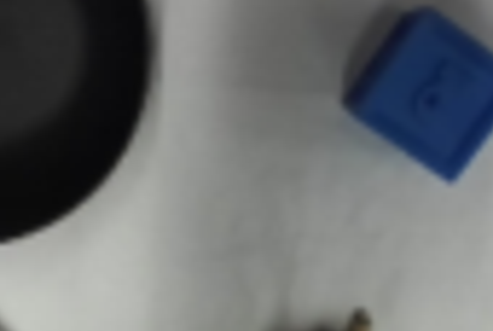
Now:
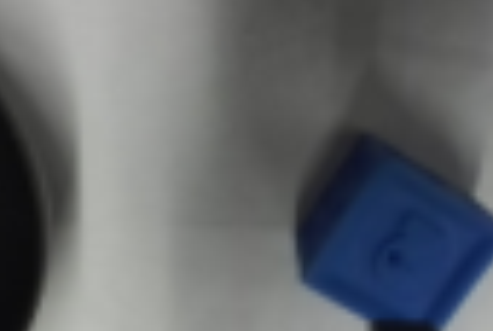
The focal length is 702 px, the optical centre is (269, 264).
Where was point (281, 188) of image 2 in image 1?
[333, 56]
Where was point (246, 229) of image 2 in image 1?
[302, 91]
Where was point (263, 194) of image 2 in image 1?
[318, 61]
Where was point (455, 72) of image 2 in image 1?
out of view
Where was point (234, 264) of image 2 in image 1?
[290, 122]
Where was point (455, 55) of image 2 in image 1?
out of view
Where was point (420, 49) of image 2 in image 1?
out of view
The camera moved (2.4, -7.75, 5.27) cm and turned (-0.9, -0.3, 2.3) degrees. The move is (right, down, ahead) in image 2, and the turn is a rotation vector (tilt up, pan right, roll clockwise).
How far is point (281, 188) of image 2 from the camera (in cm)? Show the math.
Same point in image 1: (333, 56)
Lens distortion: small
Without the rotation = (333, 56) rotated by (0.9, 0.3, -2.3) degrees = (328, 41)
Shift in y = 41 - 188 = -147 px
Pixels from centre = 41 - 264 = -223 px
Depth = (focal length × move down - pixels from centre × move ahead) / shift = (702 × (-7.75) - (-223) × 5.27) / (-147) = (-5440.5 - (-1175.21)) / (-147) = -4265.29 / (-147) = 29.0 cm
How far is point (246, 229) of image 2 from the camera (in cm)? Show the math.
Same point in image 1: (302, 91)
Lens distortion: small
Without the rotation = (302, 91) rotated by (0.9, 0.3, -2.3) degrees = (299, 78)
Shift in y = 78 - 229 = -151 px
Pixels from centre = 78 - 264 = -186 px
Depth = (focal length × move down - pixels from centre × move ahead) / shift = (702 × (-7.75) - (-186) × 5.27) / (-151) = (-5440.5 - (-980.22)) / (-151) = -4460.28 / (-151) = 29.5 cm
